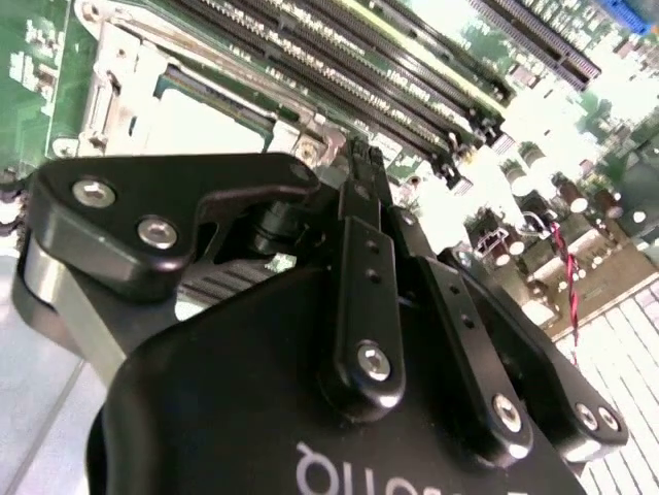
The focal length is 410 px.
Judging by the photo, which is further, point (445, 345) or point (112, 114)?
point (112, 114)

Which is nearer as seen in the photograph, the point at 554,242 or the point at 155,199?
the point at 155,199

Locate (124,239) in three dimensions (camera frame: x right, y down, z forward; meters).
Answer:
(-0.035, -0.001, 0.070)

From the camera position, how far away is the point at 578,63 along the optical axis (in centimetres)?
12.5

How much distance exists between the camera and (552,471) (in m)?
0.078

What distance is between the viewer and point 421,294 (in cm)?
10.1

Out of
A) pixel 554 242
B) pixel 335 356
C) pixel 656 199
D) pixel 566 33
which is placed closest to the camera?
pixel 335 356

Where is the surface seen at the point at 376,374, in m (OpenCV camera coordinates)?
(0.008, 0.021, 0.067)

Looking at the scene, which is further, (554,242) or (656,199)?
(554,242)

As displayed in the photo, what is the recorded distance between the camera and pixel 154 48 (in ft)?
0.429

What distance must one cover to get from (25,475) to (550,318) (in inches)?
8.30

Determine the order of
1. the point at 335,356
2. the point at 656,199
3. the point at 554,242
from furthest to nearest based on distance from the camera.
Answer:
the point at 554,242
the point at 656,199
the point at 335,356

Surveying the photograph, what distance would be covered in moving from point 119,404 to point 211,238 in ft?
0.166

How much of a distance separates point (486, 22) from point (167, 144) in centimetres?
11.6

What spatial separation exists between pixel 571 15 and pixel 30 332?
234 mm

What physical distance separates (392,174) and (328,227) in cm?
6.2

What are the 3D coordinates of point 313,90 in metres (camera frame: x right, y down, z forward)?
(-0.005, -0.054, 0.142)

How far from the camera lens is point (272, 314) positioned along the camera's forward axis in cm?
7.7

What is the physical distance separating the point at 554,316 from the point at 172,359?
0.550 feet

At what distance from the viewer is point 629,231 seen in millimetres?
159

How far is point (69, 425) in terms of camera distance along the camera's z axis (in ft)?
0.515

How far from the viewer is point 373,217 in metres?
0.118

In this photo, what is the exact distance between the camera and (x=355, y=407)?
65 mm
